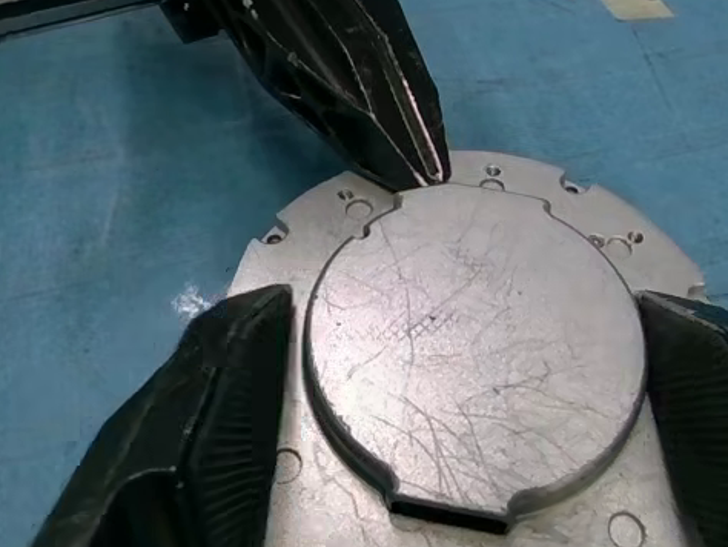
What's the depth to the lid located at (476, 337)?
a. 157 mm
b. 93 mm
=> b
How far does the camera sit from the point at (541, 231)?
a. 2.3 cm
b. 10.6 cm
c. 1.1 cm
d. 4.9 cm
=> b
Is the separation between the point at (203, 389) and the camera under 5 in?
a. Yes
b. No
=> a
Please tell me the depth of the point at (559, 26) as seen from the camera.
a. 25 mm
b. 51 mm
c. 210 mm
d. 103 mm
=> c
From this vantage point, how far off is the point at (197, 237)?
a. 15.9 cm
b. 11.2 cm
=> a
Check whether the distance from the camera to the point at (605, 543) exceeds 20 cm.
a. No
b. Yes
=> a
